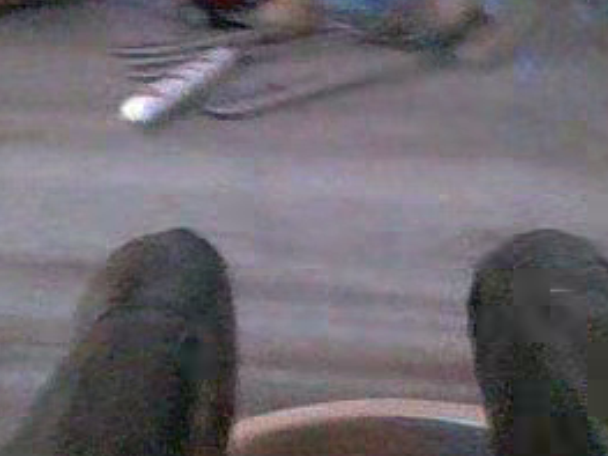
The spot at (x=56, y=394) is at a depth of 67mm.
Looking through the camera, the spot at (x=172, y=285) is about 85mm away.
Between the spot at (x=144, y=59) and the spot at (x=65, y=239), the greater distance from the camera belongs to the spot at (x=144, y=59).
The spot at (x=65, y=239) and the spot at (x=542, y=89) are 207mm apart.
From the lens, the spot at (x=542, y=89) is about 387mm away.
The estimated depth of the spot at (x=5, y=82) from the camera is 412mm.
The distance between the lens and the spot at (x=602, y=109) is 366mm.
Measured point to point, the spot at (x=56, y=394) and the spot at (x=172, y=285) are 20mm apart.
